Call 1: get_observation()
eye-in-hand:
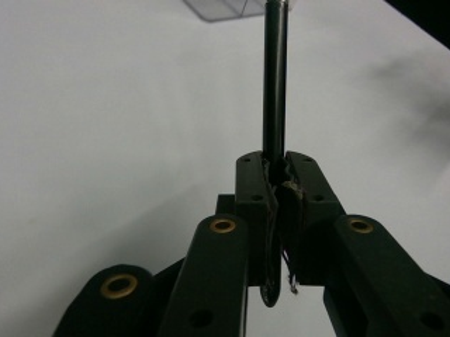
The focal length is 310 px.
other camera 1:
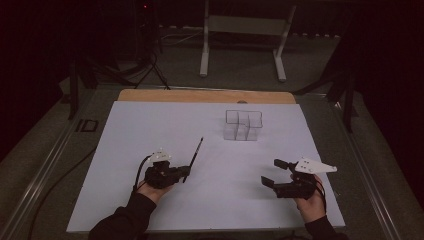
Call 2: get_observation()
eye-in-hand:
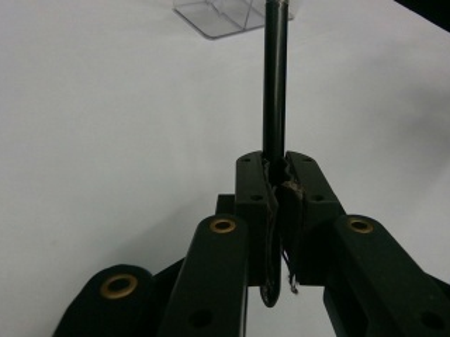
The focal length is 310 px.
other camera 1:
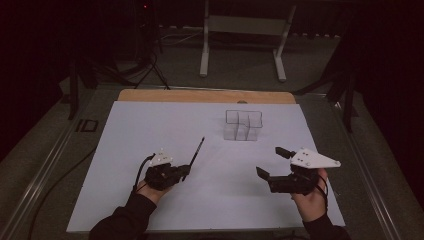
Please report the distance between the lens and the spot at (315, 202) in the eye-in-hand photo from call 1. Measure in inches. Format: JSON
{"estimate_in": 3.1}

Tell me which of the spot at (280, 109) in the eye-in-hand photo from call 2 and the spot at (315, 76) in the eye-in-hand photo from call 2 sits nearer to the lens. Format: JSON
{"estimate": "spot at (280, 109) in the eye-in-hand photo from call 2"}

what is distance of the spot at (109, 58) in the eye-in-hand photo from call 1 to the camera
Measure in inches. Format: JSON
{"estimate_in": 8.0}

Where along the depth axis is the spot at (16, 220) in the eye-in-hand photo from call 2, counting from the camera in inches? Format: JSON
{"estimate_in": 5.8}

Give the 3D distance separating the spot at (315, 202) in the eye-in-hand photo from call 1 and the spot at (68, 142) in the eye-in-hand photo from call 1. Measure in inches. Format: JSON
{"estimate_in": 5.3}

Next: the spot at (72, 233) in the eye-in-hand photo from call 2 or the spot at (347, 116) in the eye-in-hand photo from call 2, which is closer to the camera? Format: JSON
{"estimate": "spot at (72, 233) in the eye-in-hand photo from call 2"}

